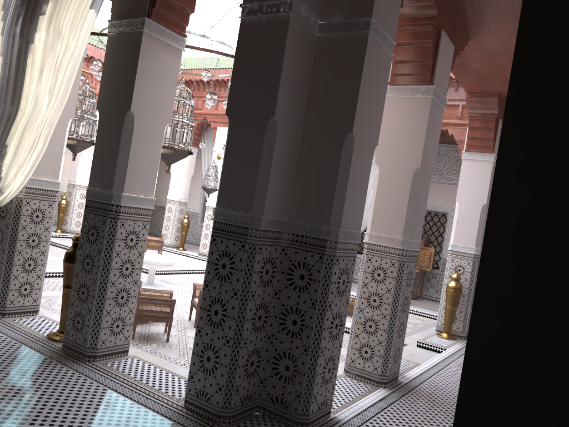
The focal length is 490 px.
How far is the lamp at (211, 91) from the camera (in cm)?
324.5
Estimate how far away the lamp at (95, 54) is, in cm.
456.1
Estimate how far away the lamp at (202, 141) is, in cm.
614.9
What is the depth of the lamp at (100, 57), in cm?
478.8
